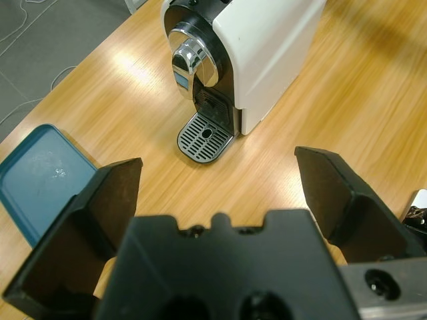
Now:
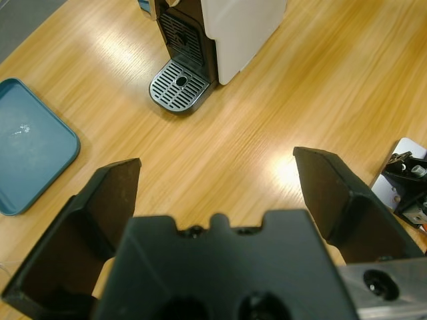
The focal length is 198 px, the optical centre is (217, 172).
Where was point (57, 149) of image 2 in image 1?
hidden
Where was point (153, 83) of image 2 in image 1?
[181, 135]
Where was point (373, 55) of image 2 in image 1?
[390, 104]
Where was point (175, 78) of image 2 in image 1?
[201, 130]
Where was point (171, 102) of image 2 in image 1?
[198, 153]
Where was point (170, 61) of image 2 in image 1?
[196, 114]
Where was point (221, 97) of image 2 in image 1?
[243, 146]
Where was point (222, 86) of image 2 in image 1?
[244, 135]
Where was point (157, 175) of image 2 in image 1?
[184, 221]
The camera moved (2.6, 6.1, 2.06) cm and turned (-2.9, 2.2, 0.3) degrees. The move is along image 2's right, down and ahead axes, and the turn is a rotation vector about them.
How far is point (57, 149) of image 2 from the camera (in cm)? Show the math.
Same point in image 1: hidden, so can't triangulate
Estimated depth ~ 32.8 cm
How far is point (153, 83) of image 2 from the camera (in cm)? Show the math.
Same point in image 1: (181, 135)
Lens distortion: small
Without the rotation = (181, 135) rotated by (2.9, -2.2, -0.3) degrees = (172, 124)
Disparity in y = 124 - 83 = 41 px
Pixels from centre = 124 - 172 = -48 px
Depth = (focal length * move down - pixels from centre * move ahead) / disparity = (198 * 6.1 - (-48) * 2.06) / 41 = (1207.8 - (-98.88)) / 41 = 1306.68 / 41 = 31.9 cm
